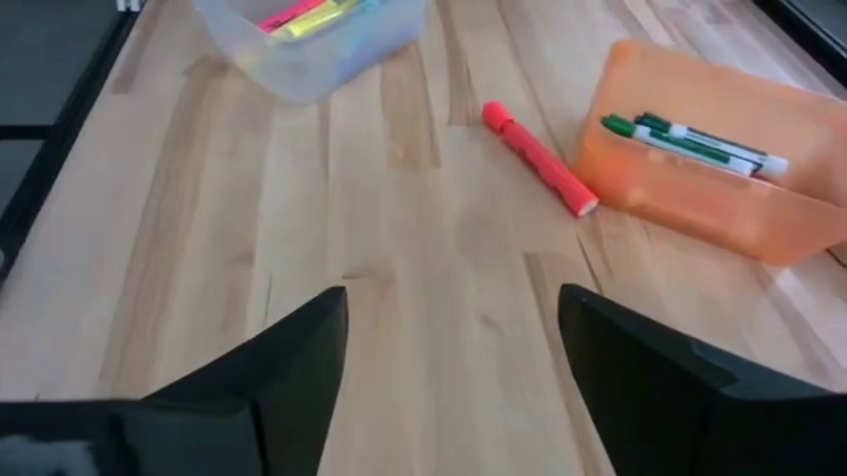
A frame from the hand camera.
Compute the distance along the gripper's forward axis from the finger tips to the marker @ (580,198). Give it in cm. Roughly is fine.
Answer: 20 cm
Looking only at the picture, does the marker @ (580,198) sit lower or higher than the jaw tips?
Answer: Higher
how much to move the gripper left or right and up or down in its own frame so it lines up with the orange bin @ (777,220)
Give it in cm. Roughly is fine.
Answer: Right by 22 cm / down by 3 cm
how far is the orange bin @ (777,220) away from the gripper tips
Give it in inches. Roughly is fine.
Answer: 11 in
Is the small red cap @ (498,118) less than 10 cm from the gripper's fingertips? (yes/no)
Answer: No
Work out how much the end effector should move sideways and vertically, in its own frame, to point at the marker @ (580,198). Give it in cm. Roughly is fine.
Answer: Right by 10 cm / down by 3 cm
